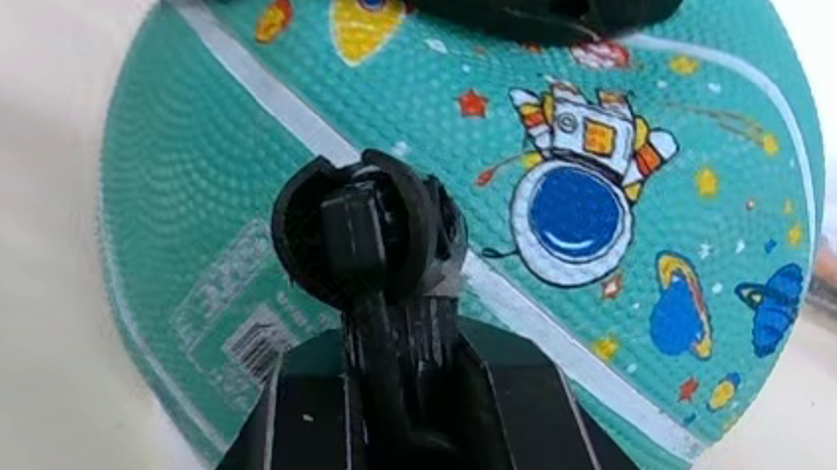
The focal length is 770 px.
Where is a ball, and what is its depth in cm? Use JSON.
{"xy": [633, 177], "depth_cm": 13.5}
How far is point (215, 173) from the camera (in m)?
0.150
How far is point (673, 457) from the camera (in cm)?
14.4
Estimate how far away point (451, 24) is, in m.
0.139
